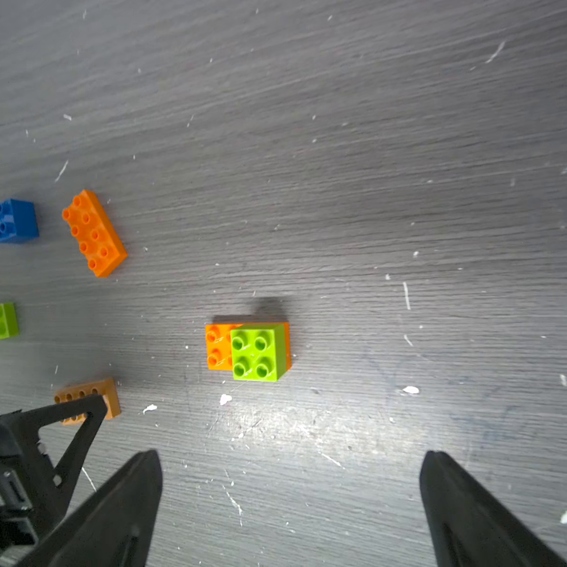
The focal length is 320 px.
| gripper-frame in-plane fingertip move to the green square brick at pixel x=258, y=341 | Left 2.9 centimeters / down 3.3 centimeters |
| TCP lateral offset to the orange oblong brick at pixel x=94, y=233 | Left 17.5 centimeters |
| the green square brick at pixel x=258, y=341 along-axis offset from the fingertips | 10.3 centimeters |
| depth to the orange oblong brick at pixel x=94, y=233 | 26.6 centimeters |
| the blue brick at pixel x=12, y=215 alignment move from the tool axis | Left 26.2 centimeters / up 1.2 centimeters |
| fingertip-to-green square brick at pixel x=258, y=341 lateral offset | Left 2.9 centimeters |
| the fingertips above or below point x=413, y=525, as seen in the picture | Above |
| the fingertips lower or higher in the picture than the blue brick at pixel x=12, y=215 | Lower |
